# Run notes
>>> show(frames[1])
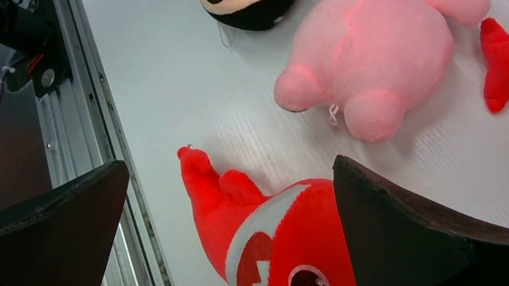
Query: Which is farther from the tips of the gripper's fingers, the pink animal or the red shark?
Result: red shark
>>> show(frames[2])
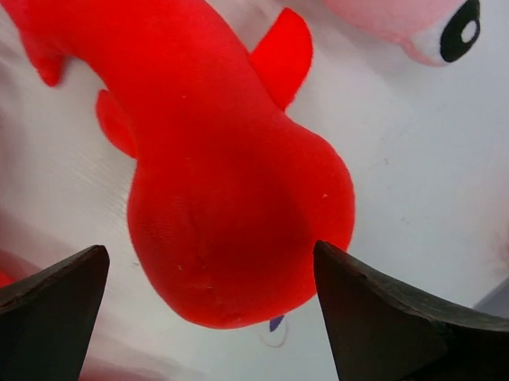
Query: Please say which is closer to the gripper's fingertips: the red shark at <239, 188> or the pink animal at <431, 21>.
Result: red shark
